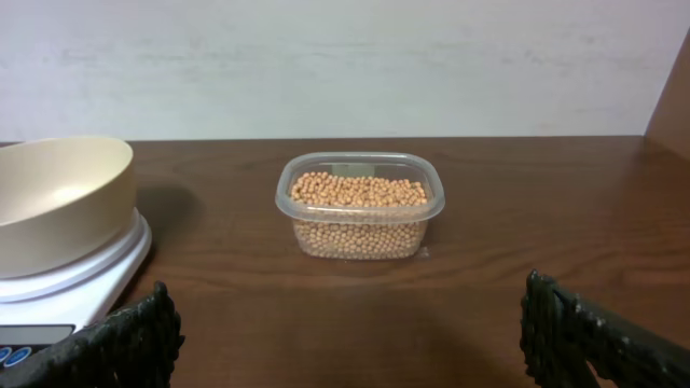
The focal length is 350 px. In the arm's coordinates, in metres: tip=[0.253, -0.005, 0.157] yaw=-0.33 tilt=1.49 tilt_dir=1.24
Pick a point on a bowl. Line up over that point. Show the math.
Bowl: pixel (68, 188)
Spot straight below the gripper: below the image
Offset right in the image ≈ -0.291 m
Offset up in the image ≈ 0.255 m
Image right, in the arm's axes = (cos(yaw), sin(yaw)) = (cos(-0.33), sin(-0.33)) = (0.946, -0.324)
Image up, in the arm's axes = (-sin(yaw), cos(yaw)) = (0.324, 0.946)
Move = offset right × image right + offset up × image up = -0.291 × (0.946, -0.324) + 0.255 × (0.324, 0.946) = (-0.193, 0.336) m
Target = tip + move = (0.253, -0.005) + (-0.193, 0.336) = (0.060, 0.331) m
Length of the move = √((-0.193)² + 0.336²) = 0.387 m
Lined up before the move (within 0.02 m)? 0.387 ≥ 0.02, so no
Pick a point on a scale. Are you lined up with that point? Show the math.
Scale: pixel (54, 301)
Spot straight below the gripper: below the image
Offset right in the image ≈ -0.234 m
Offset up in the image ≈ 0.134 m
Image right, in the arm's axes = (cos(yaw), sin(yaw)) = (cos(-0.33), sin(-0.33)) = (0.946, -0.324)
Image up, in the arm's axes = (-sin(yaw), cos(yaw)) = (0.324, 0.946)
Move = offset right × image right + offset up × image up = -0.234 × (0.946, -0.324) + 0.134 × (0.324, 0.946) = (-0.178, 0.203) m
Target = tip + move = (0.253, -0.005) + (-0.178, 0.203) = (0.075, 0.198) m
Length of the move = √((-0.178)² + 0.203²) = 0.270 m
Lined up (within 0.02 m)? 0.270 ≥ 0.02, so no
